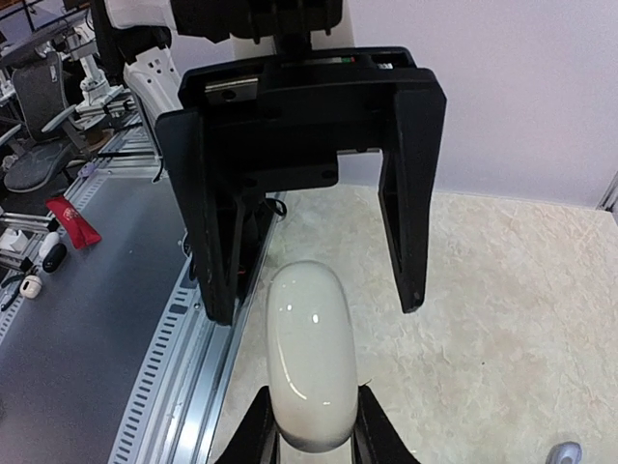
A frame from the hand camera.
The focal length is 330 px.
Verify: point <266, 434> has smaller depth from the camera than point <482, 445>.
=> yes
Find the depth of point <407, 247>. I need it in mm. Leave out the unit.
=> 105
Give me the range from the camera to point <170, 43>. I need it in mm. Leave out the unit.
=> 373
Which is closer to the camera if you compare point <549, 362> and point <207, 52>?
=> point <549, 362>
